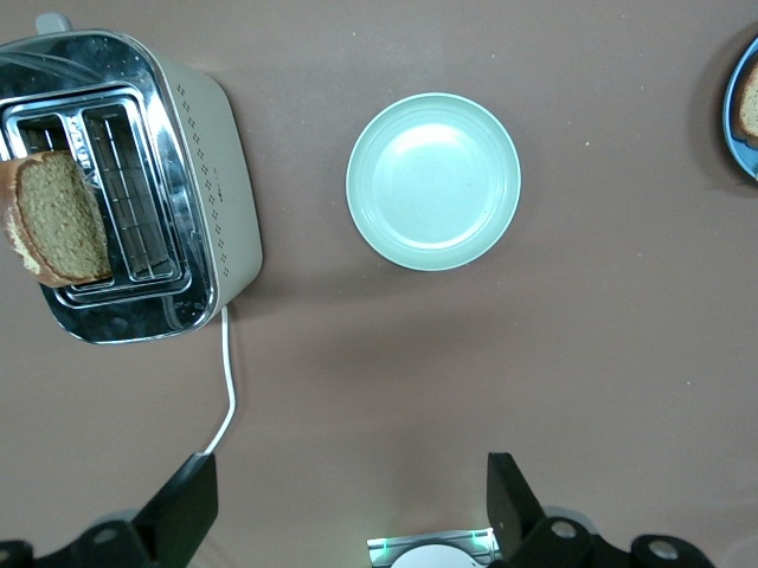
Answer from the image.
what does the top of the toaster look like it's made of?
shiny, polished metal
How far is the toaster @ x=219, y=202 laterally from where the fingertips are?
0.141 m to the left
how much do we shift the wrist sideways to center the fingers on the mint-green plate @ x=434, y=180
0.070 m to the right
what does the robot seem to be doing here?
it seems to be handling bread with a toaster, maybe making toast.
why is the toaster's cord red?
the cord isn't red, it's white.
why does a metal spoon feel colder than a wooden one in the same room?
metal conducts heat away from your hand faster than wood does.
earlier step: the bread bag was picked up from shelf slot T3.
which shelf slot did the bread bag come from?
shelf slot T3
